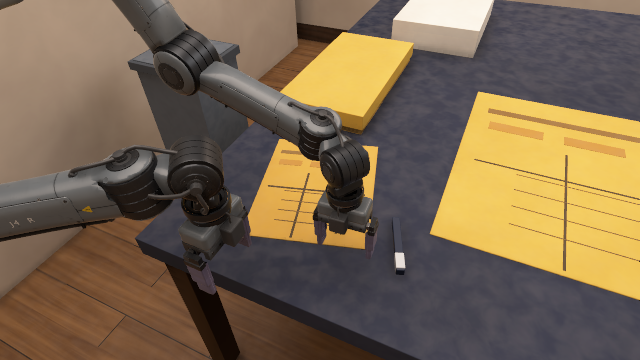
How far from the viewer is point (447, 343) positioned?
2.363 ft

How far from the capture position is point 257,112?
70.0 cm

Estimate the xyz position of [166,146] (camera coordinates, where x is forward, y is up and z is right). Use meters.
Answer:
(1.841, 0.157, -0.721)

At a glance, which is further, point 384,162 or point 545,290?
point 384,162

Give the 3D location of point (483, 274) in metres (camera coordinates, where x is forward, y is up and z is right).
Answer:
(0.826, -0.199, 0.345)

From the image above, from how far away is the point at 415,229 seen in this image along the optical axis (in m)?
0.922

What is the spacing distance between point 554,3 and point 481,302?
255.0 centimetres

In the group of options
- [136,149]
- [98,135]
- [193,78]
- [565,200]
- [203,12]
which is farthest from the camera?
[203,12]

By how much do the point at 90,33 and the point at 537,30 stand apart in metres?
1.955

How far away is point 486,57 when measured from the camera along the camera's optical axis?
156.6 centimetres

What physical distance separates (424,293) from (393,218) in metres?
0.194

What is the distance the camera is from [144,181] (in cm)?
48.4

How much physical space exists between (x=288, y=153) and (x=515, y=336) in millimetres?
716

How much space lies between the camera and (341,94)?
1.251m

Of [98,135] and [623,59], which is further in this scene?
[98,135]

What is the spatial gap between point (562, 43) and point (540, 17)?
0.294 meters

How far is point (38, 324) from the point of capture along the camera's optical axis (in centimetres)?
154.9

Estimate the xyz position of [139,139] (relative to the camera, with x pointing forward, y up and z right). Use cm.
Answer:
(208.5, 21.5, -96.0)

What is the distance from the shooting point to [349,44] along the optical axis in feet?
5.014

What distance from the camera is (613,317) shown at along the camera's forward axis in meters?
0.748

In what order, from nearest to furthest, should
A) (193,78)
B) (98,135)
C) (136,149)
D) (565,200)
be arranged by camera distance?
(136,149)
(193,78)
(565,200)
(98,135)

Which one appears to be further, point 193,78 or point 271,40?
point 271,40

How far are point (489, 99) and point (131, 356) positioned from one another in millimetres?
1573
